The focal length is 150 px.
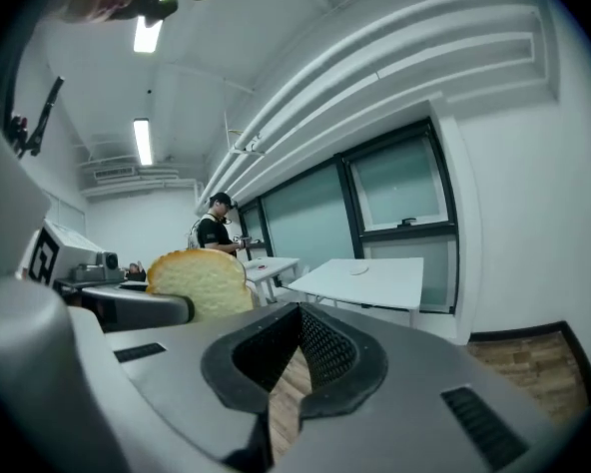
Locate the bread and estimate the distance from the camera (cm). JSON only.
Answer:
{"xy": [200, 283], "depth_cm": 11.5}

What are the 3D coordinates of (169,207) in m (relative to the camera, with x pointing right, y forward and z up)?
(-3.172, 3.121, 0.717)

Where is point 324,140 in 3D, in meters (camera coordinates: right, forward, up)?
(0.258, 1.178, 0.850)

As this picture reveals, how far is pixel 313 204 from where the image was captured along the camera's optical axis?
1853 mm

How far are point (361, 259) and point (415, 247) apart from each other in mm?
521

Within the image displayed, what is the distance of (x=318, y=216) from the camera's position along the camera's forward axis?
1.845 meters

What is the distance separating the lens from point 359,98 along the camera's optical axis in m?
0.838

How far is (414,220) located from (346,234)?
706 mm

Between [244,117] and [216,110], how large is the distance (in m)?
0.530

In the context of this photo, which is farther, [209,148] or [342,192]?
[209,148]

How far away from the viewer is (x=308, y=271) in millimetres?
2194

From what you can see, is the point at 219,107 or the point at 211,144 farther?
the point at 211,144

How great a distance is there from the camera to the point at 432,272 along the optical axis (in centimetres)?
104.3

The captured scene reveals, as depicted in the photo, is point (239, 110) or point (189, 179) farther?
point (189, 179)

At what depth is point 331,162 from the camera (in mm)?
1507

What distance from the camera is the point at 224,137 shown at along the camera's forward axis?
239.3 cm

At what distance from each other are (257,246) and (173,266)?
3.142 m

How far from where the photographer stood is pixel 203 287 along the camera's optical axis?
0.115 m
